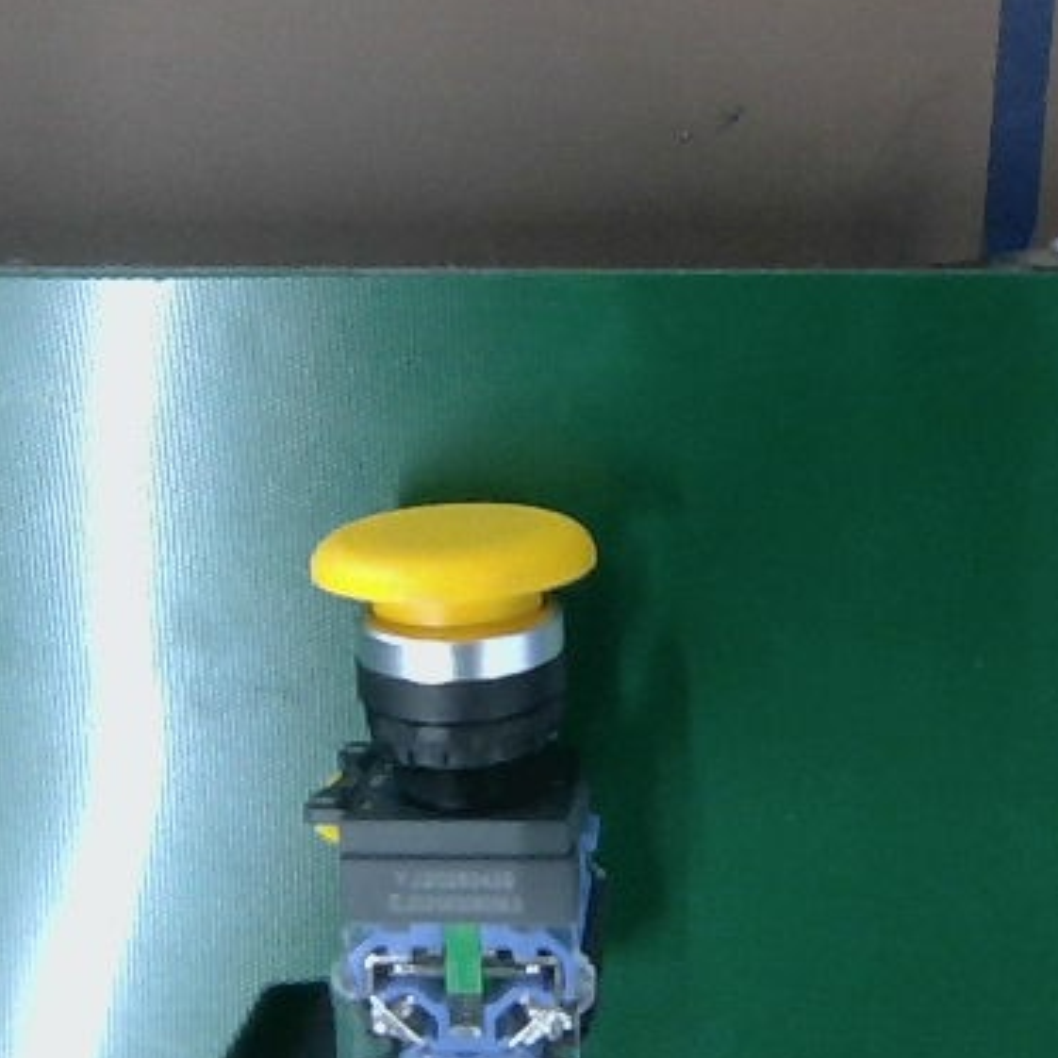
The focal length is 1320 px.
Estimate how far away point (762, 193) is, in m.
0.257
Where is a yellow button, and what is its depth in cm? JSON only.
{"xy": [439, 567], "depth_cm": 16.7}
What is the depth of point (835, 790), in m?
0.204
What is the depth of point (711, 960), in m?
0.210
